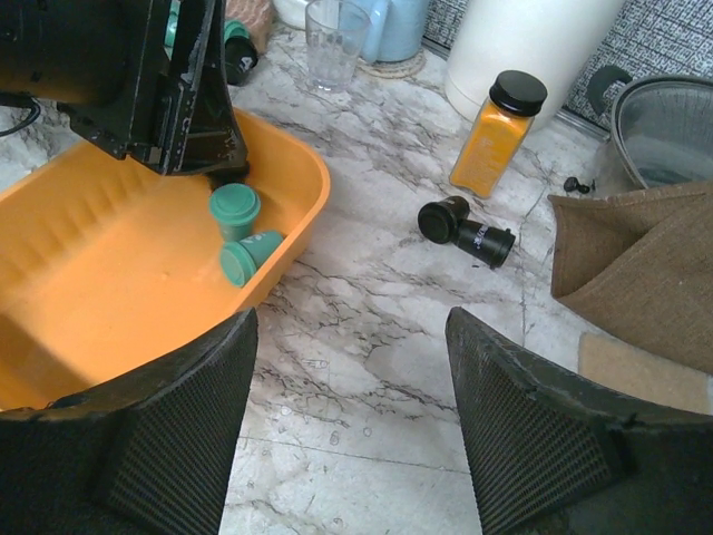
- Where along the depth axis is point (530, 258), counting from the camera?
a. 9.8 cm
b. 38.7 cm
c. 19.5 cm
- b
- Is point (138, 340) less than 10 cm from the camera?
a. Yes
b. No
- b
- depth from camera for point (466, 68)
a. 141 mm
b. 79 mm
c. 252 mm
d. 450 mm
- d
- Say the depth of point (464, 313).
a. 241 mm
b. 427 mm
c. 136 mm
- c
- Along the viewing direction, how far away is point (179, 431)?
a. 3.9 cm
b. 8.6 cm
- b
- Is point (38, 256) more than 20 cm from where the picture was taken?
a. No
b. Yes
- b
